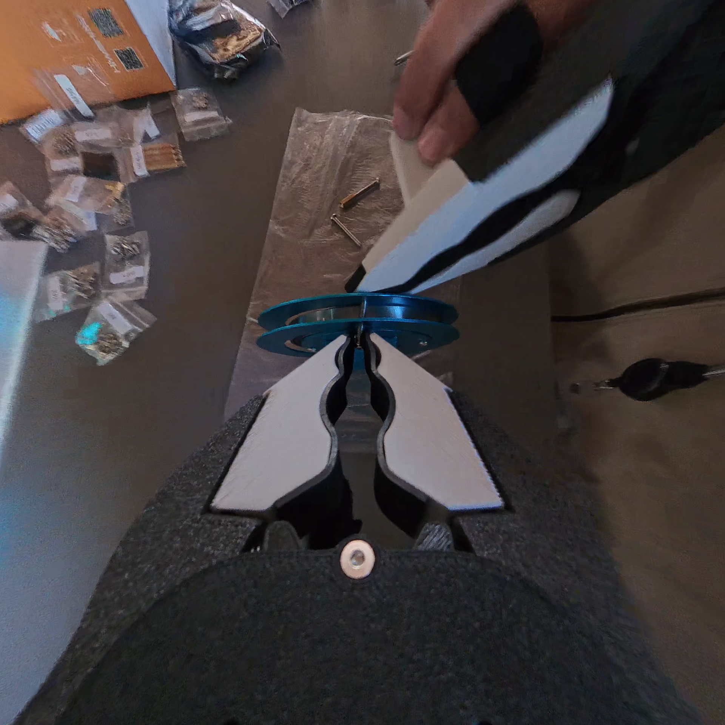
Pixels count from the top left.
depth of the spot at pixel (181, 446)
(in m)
About 0.239 m.
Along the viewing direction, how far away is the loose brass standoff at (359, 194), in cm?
Looks like 27.3 cm.
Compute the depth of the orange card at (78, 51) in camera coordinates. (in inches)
Close to 10.0 in.
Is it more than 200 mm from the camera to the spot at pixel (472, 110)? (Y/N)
N
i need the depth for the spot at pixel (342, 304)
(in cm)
I'd estimate 14.3 cm.
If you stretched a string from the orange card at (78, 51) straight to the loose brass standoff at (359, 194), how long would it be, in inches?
Around 10.2 in, point to point.
